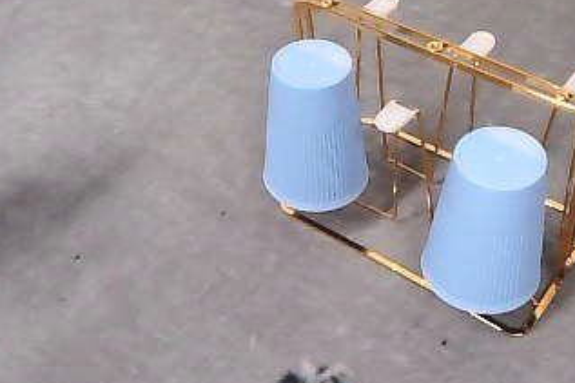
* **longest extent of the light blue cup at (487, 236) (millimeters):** 124
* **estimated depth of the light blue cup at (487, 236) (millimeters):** 495
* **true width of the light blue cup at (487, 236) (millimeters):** 65
